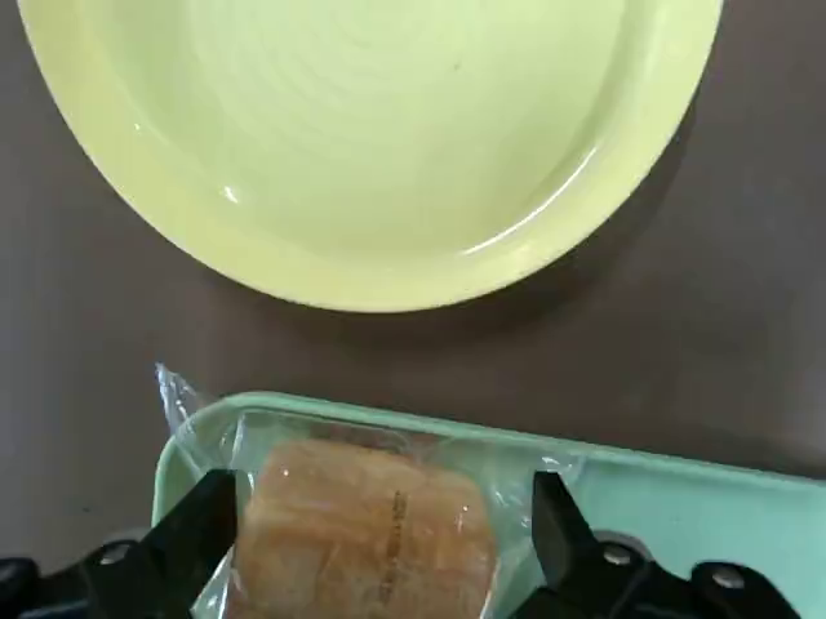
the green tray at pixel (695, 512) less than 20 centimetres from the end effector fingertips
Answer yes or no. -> Yes.
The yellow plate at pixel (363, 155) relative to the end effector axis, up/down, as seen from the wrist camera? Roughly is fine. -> The yellow plate at pixel (363, 155) is 10 centimetres up.
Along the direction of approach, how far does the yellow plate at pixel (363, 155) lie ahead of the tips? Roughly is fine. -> 1 centimetre along the approach axis.
